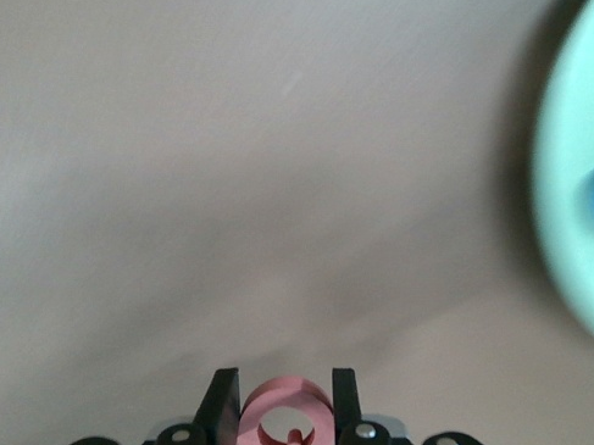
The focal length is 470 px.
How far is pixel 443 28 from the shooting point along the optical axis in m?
0.18

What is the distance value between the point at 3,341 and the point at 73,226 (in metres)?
0.06

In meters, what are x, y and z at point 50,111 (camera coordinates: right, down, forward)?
(-0.092, -0.041, 0.178)

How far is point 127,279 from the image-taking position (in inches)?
7.65

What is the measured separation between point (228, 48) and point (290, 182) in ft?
0.18

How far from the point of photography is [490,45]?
0.18 m

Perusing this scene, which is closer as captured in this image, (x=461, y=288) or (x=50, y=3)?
(x=50, y=3)

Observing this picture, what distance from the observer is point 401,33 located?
0.585ft

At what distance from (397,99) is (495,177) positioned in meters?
0.05

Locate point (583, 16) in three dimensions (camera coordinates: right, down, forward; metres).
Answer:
(0.099, -0.072, 0.158)

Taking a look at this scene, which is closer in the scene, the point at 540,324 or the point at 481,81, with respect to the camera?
the point at 481,81

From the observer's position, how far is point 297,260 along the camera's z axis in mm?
196

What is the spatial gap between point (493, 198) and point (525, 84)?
4.7 cm

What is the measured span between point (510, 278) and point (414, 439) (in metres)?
0.09

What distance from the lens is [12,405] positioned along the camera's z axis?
0.671ft

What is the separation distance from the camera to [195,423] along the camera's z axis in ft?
0.41

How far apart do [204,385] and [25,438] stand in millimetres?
81

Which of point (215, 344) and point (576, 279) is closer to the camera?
point (576, 279)

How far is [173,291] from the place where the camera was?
19.6 centimetres

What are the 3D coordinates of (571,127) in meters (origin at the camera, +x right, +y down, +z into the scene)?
(0.109, -0.038, 0.183)

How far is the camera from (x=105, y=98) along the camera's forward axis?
17.8 cm
